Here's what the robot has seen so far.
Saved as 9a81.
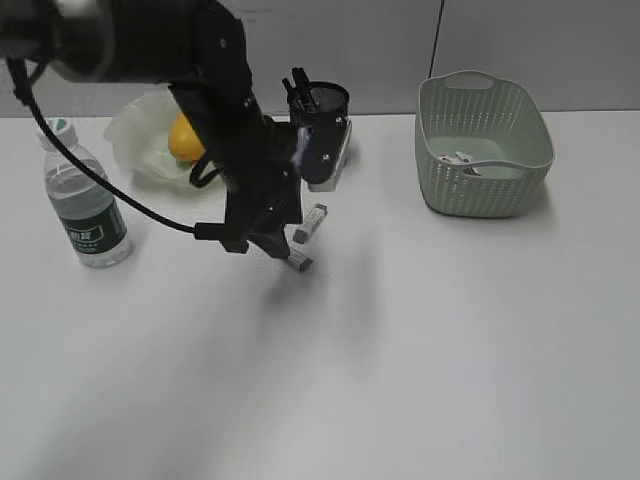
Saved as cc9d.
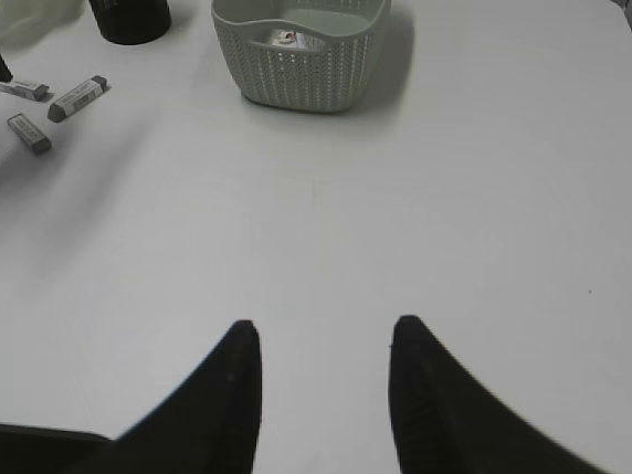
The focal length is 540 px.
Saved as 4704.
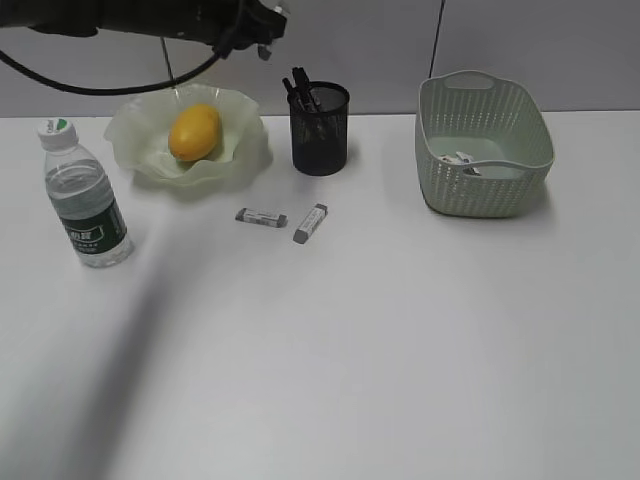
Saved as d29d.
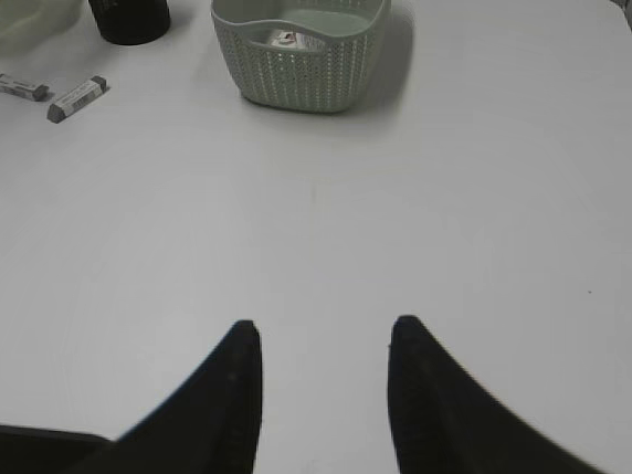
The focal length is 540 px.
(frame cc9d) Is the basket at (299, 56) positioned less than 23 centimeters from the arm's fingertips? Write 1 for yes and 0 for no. 0
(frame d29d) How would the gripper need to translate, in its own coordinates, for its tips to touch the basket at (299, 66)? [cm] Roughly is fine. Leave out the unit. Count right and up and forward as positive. (-2, 2, 38)
